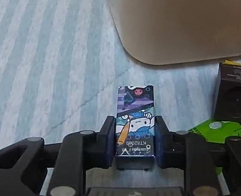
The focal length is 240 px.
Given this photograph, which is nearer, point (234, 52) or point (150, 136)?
point (150, 136)

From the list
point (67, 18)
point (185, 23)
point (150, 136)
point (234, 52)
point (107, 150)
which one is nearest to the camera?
point (107, 150)

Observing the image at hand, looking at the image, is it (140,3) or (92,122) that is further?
(92,122)

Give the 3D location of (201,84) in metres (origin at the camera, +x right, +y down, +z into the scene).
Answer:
(0.067, -0.010, 0.196)

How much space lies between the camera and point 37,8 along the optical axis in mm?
236

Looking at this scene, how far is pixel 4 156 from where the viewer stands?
86mm

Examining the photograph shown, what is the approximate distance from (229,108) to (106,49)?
0.11 meters

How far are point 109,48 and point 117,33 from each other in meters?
0.02

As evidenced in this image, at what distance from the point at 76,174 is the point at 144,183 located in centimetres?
8.9

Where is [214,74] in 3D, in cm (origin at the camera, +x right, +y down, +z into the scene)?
(8.2, -2.0, 20.1)

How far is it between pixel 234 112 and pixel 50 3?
207 millimetres

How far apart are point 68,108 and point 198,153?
0.384 ft

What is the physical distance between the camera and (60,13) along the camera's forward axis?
233 mm

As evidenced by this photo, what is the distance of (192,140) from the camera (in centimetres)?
9.7

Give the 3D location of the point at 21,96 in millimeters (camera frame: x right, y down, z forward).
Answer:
(-79, 1, 184)

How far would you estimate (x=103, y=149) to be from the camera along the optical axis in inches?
4.10

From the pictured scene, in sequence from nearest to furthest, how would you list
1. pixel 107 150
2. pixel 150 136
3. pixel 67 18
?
pixel 107 150
pixel 150 136
pixel 67 18

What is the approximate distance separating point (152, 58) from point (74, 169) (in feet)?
0.44

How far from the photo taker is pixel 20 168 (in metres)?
0.07

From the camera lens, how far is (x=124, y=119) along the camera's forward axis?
0.470 ft

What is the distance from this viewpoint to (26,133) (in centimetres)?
16.8

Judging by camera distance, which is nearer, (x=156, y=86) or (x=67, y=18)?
(x=156, y=86)

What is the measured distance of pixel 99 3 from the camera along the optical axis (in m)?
0.24
